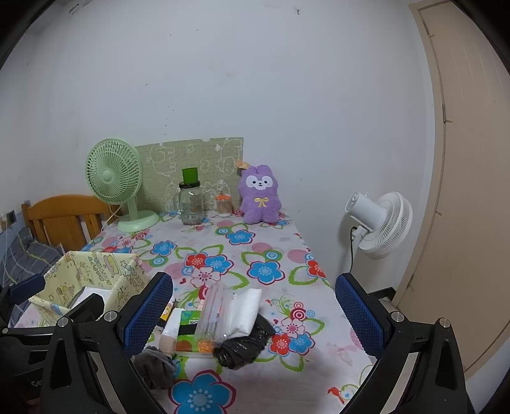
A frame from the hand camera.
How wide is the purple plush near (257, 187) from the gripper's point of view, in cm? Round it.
about 12 cm
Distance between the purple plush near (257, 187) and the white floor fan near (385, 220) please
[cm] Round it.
about 50 cm
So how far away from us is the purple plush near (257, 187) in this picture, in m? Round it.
about 0.65 m
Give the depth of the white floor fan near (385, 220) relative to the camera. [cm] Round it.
about 62 cm
